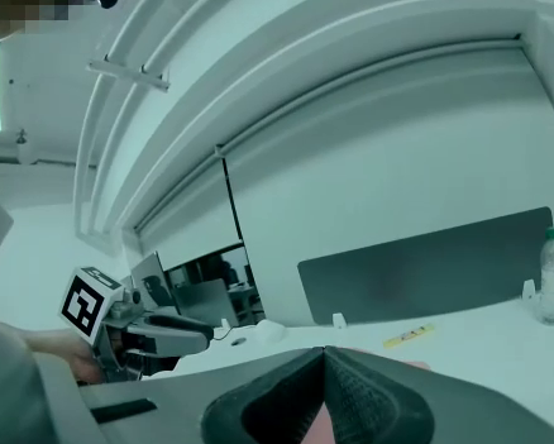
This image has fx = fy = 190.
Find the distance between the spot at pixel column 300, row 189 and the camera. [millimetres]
937
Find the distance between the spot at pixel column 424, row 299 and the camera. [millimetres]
401
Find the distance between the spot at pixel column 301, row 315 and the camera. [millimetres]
947
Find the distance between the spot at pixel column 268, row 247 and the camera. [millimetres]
1058
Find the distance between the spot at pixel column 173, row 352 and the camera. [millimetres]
185
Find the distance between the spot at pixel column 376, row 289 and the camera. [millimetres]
482
